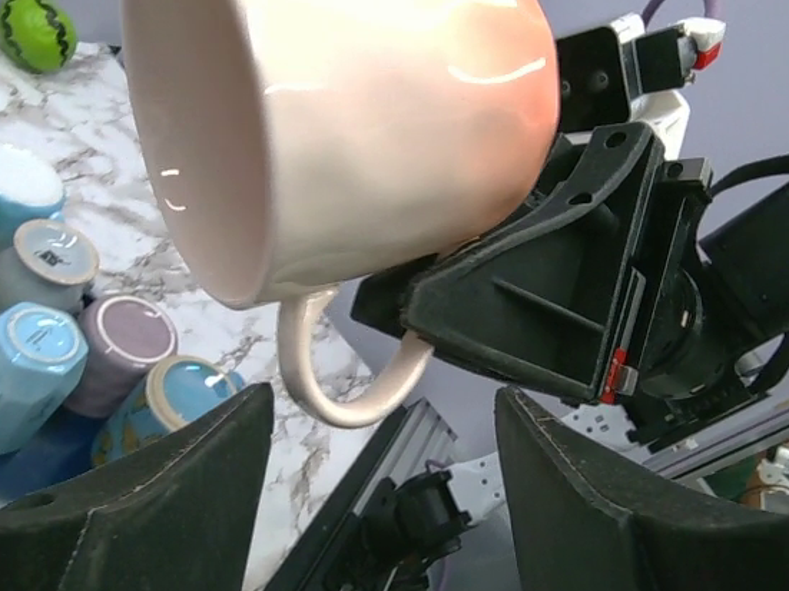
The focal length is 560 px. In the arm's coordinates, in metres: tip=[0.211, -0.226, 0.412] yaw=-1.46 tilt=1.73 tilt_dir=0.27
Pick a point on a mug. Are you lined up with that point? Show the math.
Mug: pixel (358, 118)
Going straight down, the gripper lands at: (367, 406)
Error right in the image ~ -0.054 m
Error up in the image ~ -0.002 m
Image right, in the arm's axes = (cos(yaw), sin(yaw)) = (cos(-1.46), sin(-1.46)) = (0.111, -0.994)
Image up, in the arm's axes = (-sin(yaw), cos(yaw)) = (0.994, 0.111)
Move = error right * image right + error up * image up = -0.054 * (0.111, -0.994) + (-0.002) * (0.994, 0.111) = (-0.008, 0.053) m
Goal = tip + move = (0.211, -0.226) + (-0.008, 0.053) = (0.203, -0.173) m
Distance to move = sqrt((-0.008)**2 + 0.053**2) = 0.054 m
Lined up (within 0.02 m)? 0.054 >= 0.02, so no
